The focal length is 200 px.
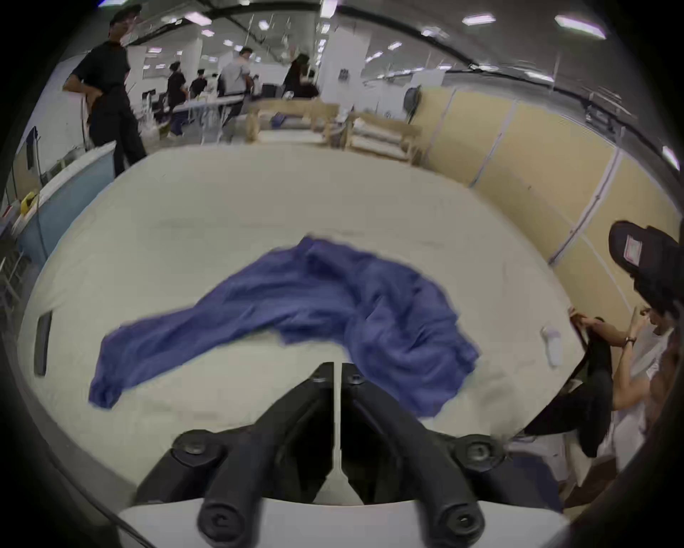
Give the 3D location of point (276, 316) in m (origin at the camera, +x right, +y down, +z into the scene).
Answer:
(-0.084, 0.053, 0.249)

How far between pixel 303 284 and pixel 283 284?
2.9 cm

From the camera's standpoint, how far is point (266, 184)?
19.93 inches

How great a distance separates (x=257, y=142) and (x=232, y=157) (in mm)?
476

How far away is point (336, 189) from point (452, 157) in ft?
6.367

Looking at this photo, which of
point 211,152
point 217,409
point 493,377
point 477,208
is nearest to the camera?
point 217,409

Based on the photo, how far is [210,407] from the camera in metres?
0.164

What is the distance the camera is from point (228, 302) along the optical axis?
25.3cm

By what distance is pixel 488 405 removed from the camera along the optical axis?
219mm

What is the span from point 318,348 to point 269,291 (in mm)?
108

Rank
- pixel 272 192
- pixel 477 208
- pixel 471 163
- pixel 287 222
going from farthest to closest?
pixel 471 163 → pixel 477 208 → pixel 272 192 → pixel 287 222

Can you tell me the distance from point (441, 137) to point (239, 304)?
263.8cm

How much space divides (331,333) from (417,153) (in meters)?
2.219

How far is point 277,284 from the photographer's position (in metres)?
0.286

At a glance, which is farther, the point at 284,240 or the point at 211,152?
the point at 211,152

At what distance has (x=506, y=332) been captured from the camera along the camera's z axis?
1.060 ft

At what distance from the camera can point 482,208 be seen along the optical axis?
2.710 feet

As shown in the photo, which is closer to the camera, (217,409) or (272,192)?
(217,409)

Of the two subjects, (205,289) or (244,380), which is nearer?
(244,380)

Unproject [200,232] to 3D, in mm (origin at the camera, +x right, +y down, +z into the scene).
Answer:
(-287, -87, 339)

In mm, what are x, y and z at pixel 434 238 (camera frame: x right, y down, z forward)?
(237, -93, 483)

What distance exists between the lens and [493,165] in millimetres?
1238

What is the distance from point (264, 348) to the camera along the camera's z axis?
228 millimetres
